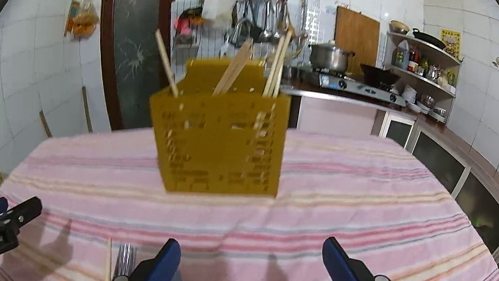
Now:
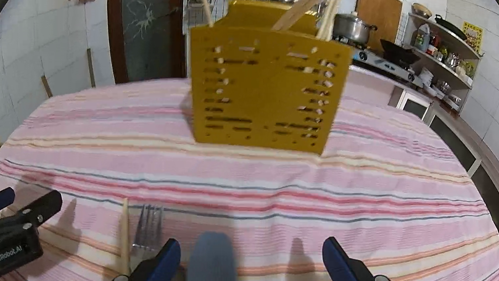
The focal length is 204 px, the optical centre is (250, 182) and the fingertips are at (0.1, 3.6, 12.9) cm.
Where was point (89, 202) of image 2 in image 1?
[82, 241]
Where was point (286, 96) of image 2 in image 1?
[234, 149]
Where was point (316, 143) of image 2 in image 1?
[268, 187]
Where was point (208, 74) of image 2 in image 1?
[167, 137]
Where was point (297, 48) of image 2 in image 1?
[236, 107]
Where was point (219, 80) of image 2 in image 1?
[177, 141]
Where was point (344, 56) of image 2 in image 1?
[280, 108]
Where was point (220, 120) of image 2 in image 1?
[182, 173]
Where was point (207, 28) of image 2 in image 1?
[166, 93]
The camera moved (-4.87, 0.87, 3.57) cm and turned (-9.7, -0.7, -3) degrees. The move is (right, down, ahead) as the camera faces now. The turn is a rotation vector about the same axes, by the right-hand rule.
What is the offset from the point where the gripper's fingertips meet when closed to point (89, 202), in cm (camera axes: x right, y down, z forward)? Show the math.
In image 1: (82, 241)
Lens distortion: too large to triangulate
Estimated depth ≈ 15.2 cm
Right of the camera ≈ -15.7 cm
Down from the camera ≈ 2.0 cm
Offset = (right, down, depth) − fingertips = (-15.7, 2.0, 15.2) − (0.1, 3.6, 12.9) = (-15.8, -1.6, 2.3) cm
Between the fingers? no
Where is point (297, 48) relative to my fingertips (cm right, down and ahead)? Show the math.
In image 1: (236, 107)
Lens distortion: too large to triangulate
Estimated depth ≈ 14.8 cm
Right of the camera ≈ 4.1 cm
Down from the camera ≈ -11.8 cm
Offset = (right, down, depth) − fingertips = (4.1, -11.8, 14.8) − (0.1, 3.6, 12.9) = (4.0, -15.4, 1.9) cm
Between the fingers? no
